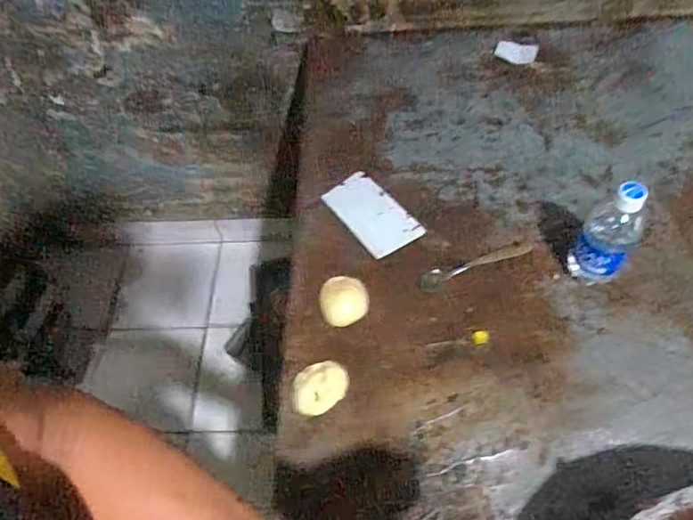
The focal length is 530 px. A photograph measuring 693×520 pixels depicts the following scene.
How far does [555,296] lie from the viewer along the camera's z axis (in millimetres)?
710

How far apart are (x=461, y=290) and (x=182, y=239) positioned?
125.2cm

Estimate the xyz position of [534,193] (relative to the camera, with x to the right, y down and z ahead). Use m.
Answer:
(0.279, -0.099, 0.795)

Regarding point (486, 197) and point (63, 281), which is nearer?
point (486, 197)

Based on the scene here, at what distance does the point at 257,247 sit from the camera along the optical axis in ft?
5.406

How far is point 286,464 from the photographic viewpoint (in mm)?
626

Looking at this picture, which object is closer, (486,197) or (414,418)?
(414,418)

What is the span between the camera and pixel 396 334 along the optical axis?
27.47 inches

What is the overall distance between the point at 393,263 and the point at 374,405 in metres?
0.201

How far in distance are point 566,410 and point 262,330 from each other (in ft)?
3.217

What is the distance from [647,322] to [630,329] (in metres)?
0.025

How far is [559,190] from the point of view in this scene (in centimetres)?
79.3

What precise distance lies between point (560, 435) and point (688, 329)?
0.219 meters

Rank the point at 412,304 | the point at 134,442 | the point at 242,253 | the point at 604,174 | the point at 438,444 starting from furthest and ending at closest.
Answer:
1. the point at 242,253
2. the point at 604,174
3. the point at 412,304
4. the point at 438,444
5. the point at 134,442

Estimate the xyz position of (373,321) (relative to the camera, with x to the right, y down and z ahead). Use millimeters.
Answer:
(36, 82, 709)

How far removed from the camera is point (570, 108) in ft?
2.842

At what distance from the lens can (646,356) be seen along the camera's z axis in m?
0.655

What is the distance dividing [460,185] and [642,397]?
1.236 feet

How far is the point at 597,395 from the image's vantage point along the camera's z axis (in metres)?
0.640

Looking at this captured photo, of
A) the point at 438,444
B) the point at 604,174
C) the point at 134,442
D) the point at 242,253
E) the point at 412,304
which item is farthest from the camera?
the point at 242,253

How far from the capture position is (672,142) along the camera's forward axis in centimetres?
81.6

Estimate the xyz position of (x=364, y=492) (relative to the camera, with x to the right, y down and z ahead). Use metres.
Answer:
(0.021, 0.263, 0.603)

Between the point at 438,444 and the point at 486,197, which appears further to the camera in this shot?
the point at 486,197
